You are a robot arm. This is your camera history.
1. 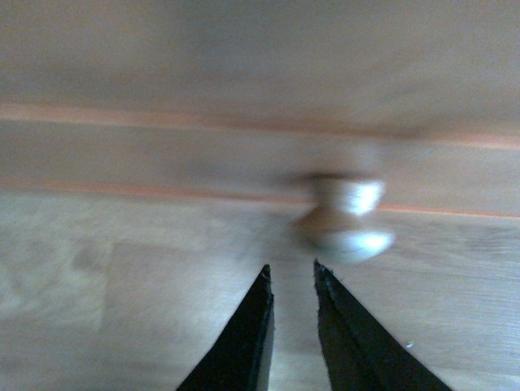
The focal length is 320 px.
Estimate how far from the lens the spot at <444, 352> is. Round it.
About 39 centimetres
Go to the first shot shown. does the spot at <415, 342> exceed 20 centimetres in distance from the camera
Yes
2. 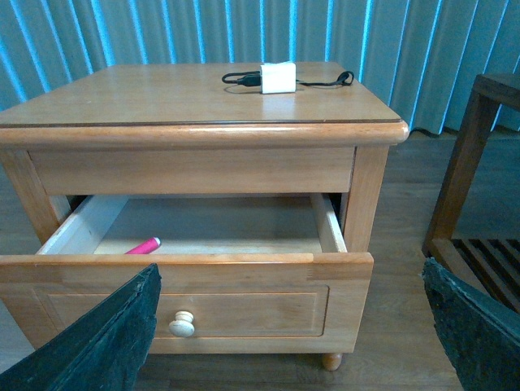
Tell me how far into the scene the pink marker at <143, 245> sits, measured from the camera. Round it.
About 48 centimetres
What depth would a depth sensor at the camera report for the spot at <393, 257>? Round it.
About 88 centimetres
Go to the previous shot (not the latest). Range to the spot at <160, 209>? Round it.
About 42 centimetres
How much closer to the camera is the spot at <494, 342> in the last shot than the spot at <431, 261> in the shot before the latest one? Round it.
33 centimetres
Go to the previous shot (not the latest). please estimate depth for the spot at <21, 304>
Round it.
About 40 centimetres
